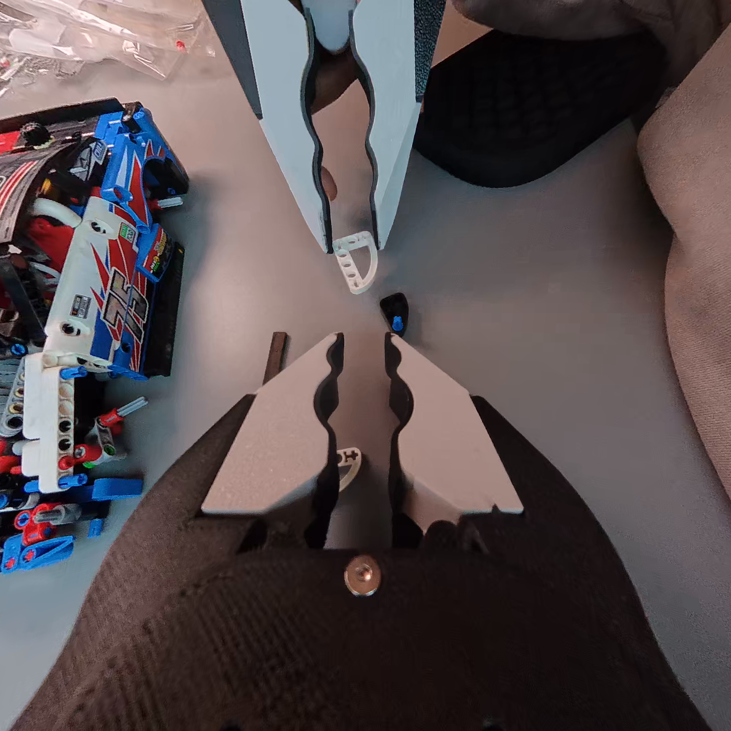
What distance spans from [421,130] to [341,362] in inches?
7.51

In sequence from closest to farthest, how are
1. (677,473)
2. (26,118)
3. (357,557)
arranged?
(357,557) → (677,473) → (26,118)

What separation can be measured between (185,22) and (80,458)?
390 mm

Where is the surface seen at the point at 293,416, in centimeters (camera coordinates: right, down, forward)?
(-2.0, 1.4, 8.7)

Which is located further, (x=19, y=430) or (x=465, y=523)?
(x=19, y=430)

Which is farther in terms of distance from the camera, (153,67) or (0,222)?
(153,67)

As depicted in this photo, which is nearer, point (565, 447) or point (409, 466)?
point (409, 466)

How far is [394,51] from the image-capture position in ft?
0.417

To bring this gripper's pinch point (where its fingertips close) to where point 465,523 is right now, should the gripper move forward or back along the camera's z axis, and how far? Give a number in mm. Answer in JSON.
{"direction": "back", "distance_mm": 90}

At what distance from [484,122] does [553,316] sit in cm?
14.1

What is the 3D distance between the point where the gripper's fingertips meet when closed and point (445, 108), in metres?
0.184

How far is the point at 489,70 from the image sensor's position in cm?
22.1

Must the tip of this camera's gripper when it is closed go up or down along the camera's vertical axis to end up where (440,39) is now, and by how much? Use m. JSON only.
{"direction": "up", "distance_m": 0.276}

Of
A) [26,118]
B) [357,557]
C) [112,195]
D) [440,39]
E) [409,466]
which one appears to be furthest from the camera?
[440,39]

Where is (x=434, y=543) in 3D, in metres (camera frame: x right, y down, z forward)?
(0.013, 0.033, 0.058)

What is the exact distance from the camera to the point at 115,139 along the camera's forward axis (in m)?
0.191

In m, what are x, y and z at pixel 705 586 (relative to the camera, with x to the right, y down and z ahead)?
(0.135, 0.088, 0.122)

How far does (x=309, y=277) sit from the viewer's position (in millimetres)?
197

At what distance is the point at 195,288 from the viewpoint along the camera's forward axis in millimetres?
204

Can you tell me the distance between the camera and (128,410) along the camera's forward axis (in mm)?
158

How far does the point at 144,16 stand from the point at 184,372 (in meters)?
0.354

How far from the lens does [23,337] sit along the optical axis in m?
0.144

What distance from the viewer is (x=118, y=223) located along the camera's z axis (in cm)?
17.8

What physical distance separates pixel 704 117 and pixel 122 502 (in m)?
0.338

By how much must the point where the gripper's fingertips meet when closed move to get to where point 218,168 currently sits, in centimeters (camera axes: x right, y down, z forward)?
(-11.7, -14.2, 9.1)

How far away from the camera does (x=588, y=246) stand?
0.604 feet

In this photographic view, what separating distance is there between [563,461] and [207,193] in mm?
292
